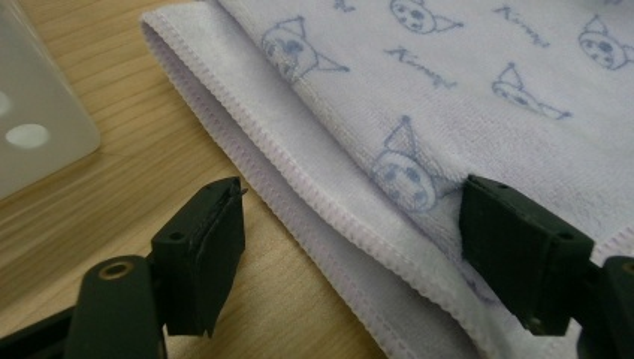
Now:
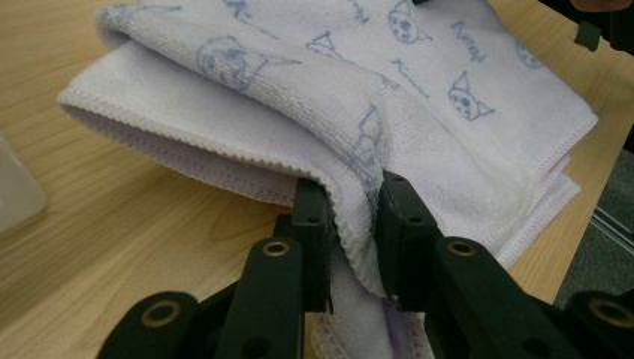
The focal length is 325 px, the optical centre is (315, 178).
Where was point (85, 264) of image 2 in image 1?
[142, 214]
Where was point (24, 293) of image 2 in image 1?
[78, 242]
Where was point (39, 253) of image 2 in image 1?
[93, 198]
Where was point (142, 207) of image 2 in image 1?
[205, 153]
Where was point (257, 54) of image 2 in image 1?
moved
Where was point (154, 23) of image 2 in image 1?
out of view
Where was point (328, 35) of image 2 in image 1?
out of view
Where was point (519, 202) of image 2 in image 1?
out of view
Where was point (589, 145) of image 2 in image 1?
out of view
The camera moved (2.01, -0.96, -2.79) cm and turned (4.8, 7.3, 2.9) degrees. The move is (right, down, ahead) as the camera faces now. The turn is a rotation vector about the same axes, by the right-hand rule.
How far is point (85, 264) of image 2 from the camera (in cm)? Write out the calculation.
In image 1: (142, 214)
Lens distortion: small
Corrected for the turn = (142, 214) rotated by (-4.8, -7.3, -2.9) degrees = (85, 257)
Parallax in y = 257 - 264 = -7 px, too small to triangulate
Depth: about 12.4 cm
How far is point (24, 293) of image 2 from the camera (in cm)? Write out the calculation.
In image 1: (78, 242)
Lens distortion: small
Corrected for the turn = (78, 242) rotated by (-4.8, -7.3, -2.9) degrees = (6, 295)
Parallax in x = 6 - 24 = -18 px
Pixels from centre = 6 - 315 = -309 px
Depth = (focal length * move right - pixels from centre * move ahead) / parallax = (325 * 2.01 - (-309) * (-2.79)) / (-18) = (653.25 - 862.11) / (-18) = -208.86 / (-18) = 11.6 cm
